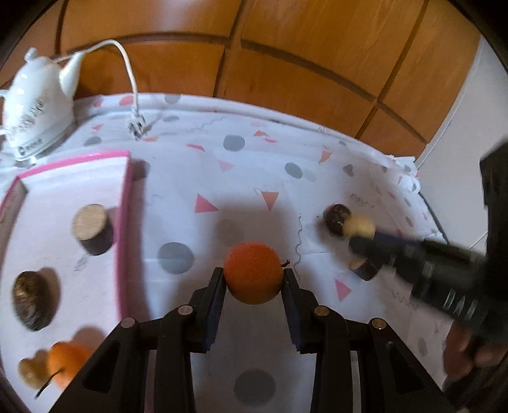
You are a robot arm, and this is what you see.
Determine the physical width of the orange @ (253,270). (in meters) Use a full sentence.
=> The orange @ (253,270) is roughly 0.033 meters across.
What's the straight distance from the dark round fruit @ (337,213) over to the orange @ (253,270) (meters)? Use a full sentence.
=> A string stretched from the dark round fruit @ (337,213) to the orange @ (253,270) would measure 0.168 meters.
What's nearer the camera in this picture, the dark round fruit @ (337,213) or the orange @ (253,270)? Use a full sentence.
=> Of the dark round fruit @ (337,213) and the orange @ (253,270), the shallower in depth is the orange.
